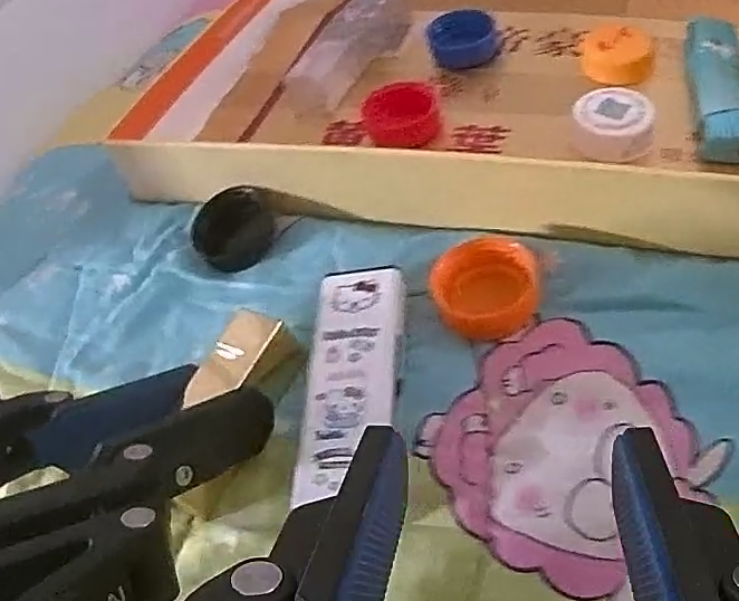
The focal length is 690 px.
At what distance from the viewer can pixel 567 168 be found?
0.186m

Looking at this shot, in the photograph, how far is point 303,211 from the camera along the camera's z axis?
0.246 meters

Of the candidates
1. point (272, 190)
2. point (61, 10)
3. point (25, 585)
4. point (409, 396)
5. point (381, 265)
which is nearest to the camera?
point (25, 585)

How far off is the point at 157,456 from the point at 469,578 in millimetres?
77

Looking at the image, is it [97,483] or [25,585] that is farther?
[97,483]

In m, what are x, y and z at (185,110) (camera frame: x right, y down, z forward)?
(-0.087, -0.084, 0.300)

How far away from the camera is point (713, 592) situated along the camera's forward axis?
0.236 feet

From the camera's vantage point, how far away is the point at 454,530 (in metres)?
0.162

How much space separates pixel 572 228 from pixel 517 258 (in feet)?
0.075

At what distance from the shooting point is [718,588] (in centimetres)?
7.3

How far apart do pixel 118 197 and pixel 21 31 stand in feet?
0.434

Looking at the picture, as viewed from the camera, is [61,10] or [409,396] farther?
[61,10]

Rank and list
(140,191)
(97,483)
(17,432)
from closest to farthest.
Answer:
(97,483)
(17,432)
(140,191)

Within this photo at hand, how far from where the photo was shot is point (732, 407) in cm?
15.9

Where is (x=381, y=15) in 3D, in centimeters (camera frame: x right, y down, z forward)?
(0.2, -12.9, 29.5)

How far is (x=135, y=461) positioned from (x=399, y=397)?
0.077 meters

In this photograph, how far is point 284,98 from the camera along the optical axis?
302 millimetres

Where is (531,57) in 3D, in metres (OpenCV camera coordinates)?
(0.066, -0.103, 0.273)

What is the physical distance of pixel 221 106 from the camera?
1.032 ft

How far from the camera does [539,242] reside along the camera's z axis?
0.208m

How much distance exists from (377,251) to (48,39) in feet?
0.834

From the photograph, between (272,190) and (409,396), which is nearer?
(409,396)

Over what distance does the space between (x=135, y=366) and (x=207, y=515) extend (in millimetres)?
65
